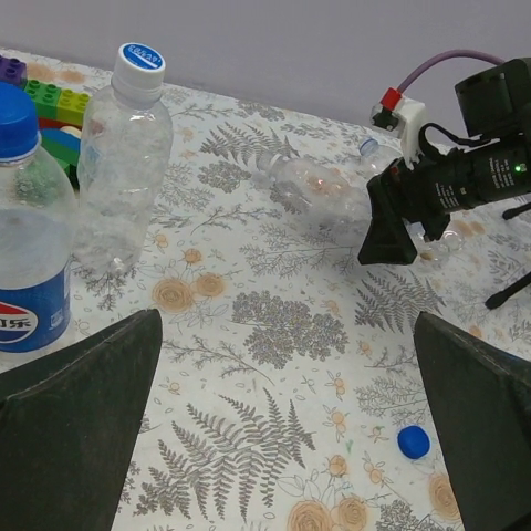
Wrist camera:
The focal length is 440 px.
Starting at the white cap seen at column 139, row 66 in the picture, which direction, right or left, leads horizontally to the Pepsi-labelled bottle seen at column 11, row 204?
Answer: left
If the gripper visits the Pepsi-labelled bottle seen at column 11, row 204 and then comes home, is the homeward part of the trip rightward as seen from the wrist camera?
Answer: yes
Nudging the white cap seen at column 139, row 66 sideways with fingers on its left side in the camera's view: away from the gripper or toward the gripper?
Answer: toward the gripper
